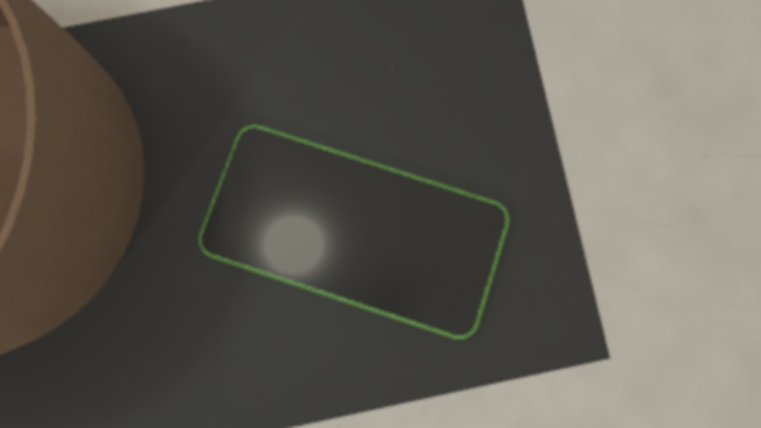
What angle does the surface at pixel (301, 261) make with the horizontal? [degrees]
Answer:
0°
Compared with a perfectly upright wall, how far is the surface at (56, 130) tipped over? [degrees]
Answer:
2°
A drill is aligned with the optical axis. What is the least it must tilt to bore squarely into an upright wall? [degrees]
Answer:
84°
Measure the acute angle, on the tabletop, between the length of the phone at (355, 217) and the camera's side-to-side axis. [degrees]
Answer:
18°
